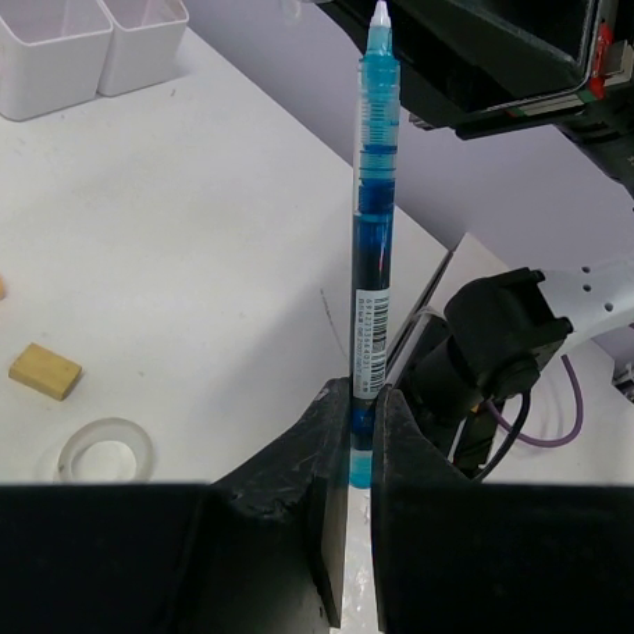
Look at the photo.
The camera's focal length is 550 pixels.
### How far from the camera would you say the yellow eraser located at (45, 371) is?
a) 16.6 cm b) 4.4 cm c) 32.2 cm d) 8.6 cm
c

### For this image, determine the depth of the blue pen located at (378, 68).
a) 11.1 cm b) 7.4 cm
a

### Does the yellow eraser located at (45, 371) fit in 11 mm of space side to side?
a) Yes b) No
b

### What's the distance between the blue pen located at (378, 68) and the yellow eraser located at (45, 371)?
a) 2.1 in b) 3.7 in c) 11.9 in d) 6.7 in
c

